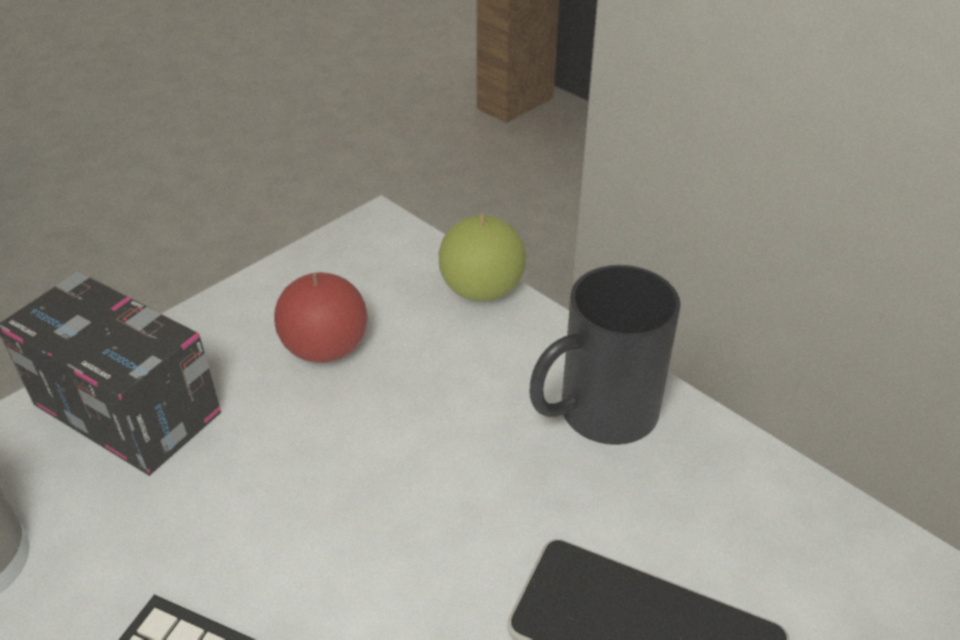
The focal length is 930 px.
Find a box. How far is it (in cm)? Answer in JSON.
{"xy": [113, 370], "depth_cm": 60.4}
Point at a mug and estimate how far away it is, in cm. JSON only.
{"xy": [610, 362], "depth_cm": 61.0}
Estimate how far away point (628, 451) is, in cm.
66.0
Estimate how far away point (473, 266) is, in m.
0.734
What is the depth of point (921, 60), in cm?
79.6
